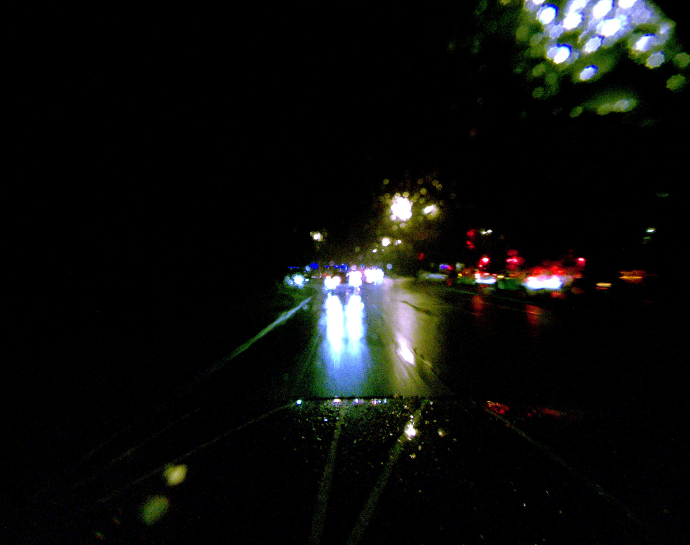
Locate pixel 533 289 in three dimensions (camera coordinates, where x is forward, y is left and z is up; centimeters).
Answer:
(1380, -1067, -82)

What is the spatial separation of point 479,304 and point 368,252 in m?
54.0

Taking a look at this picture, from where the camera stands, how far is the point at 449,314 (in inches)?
346

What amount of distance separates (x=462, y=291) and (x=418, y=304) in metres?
6.80

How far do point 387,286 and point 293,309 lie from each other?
15615 mm

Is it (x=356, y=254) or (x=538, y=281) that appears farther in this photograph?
(x=356, y=254)

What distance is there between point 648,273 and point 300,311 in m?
13.4

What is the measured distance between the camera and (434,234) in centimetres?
2906

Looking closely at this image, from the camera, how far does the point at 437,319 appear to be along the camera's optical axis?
803 centimetres

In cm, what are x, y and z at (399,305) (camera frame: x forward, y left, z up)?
(1166, -256, -144)

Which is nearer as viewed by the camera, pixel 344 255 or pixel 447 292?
pixel 447 292

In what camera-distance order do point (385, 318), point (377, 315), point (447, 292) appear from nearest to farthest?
point (385, 318) → point (377, 315) → point (447, 292)

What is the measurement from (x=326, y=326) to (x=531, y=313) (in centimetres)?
735

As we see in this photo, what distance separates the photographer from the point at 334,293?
18.6m

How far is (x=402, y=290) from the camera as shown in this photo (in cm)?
2023

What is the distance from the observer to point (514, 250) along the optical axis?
35.5m

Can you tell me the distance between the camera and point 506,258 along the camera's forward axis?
37973 mm

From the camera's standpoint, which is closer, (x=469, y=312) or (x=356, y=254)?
(x=469, y=312)

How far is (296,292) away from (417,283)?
15.8 m

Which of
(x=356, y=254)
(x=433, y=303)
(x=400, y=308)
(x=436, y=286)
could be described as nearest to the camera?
(x=400, y=308)

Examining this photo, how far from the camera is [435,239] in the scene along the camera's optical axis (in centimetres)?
2906

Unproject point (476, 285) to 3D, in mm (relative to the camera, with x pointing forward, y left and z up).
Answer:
(20768, -11119, -891)

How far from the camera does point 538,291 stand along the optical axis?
13763mm
